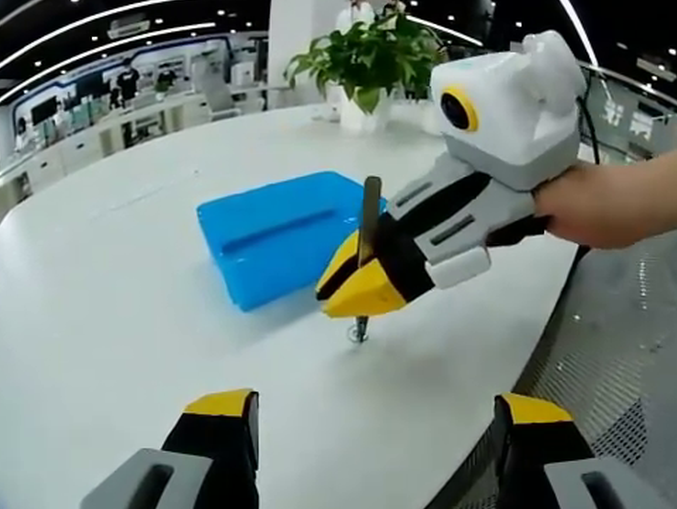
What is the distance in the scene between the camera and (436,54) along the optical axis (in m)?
0.611

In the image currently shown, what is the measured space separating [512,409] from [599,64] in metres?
5.689

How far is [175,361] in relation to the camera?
197mm

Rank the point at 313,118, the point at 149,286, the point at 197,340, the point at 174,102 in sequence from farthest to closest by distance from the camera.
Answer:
the point at 174,102
the point at 313,118
the point at 149,286
the point at 197,340

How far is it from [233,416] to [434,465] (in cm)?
12.2

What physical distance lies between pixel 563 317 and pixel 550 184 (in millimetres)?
178

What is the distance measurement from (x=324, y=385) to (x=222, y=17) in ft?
18.343

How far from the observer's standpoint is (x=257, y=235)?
0.325 m

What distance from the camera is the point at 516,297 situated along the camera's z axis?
0.804ft

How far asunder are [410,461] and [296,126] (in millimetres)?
861

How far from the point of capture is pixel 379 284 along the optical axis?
0.156m

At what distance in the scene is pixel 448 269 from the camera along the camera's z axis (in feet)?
0.467

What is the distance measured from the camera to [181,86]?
3.820 metres

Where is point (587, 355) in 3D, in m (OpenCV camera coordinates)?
(0.194, 0.084, 0.166)

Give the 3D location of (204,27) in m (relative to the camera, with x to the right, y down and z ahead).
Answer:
(-2.401, -3.692, 3.516)

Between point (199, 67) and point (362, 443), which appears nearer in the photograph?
point (362, 443)

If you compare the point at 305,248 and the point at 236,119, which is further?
the point at 236,119

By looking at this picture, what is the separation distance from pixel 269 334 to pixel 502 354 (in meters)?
0.182

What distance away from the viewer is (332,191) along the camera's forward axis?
1.162 ft

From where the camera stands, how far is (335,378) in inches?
7.49

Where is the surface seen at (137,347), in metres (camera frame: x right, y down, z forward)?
(-0.173, 0.077, 0.203)

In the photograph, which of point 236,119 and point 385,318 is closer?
point 385,318

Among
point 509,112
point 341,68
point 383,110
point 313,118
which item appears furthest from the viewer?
point 313,118
